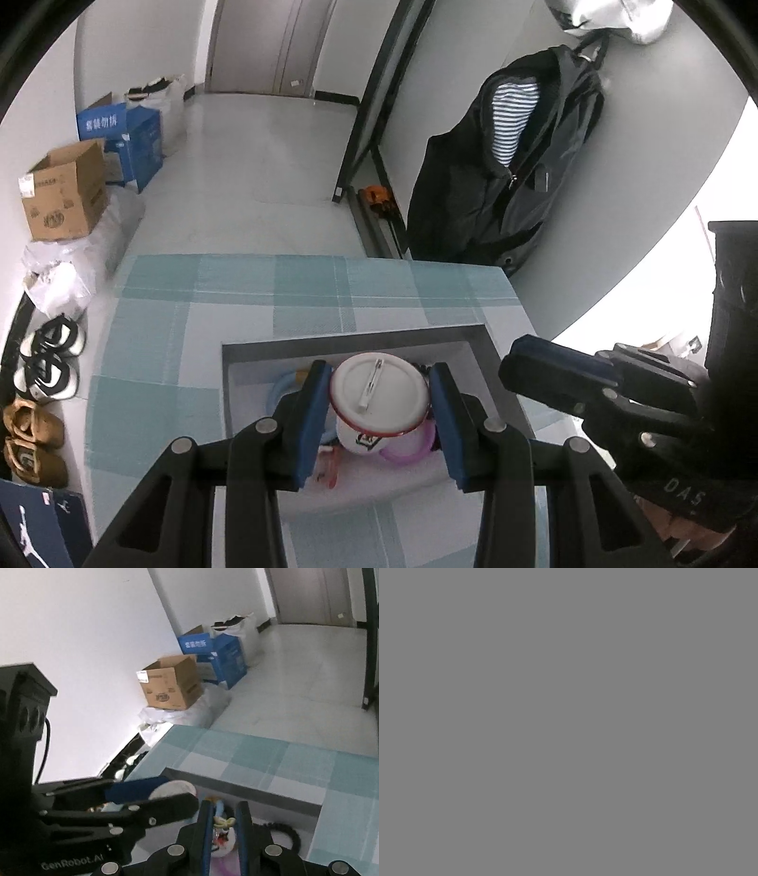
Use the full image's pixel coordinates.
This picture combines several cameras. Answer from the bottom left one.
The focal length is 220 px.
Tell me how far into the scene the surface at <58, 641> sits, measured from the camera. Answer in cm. 81.3 cm
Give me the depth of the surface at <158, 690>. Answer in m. 1.057 m
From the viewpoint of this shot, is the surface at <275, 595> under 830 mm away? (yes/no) no
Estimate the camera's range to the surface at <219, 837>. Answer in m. 0.190 m
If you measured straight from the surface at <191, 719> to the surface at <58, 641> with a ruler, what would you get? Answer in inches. 29.5 in
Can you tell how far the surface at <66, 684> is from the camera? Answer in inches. 35.0 in
